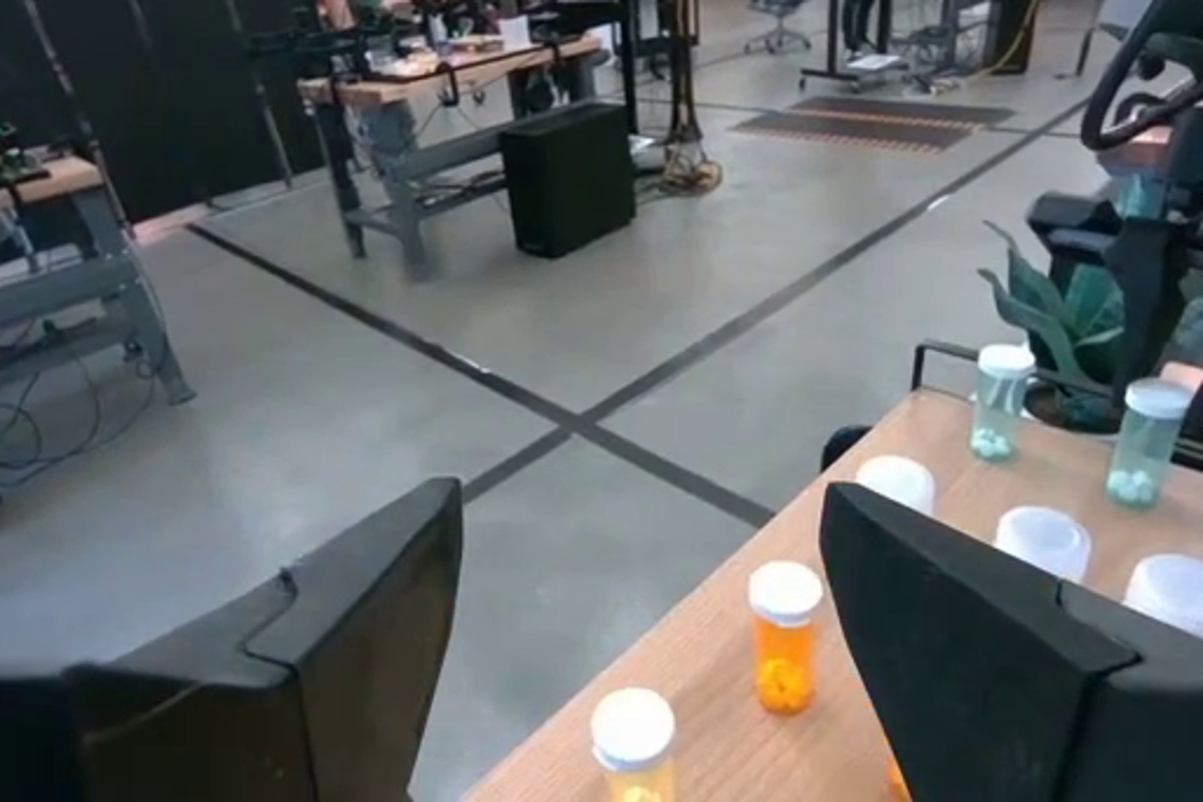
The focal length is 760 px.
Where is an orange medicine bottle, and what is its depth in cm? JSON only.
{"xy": [784, 580], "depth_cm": 28.4}
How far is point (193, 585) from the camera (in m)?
1.886
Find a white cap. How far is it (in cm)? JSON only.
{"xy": [634, 728], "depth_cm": 23.8}
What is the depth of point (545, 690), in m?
1.516
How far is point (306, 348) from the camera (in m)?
3.025
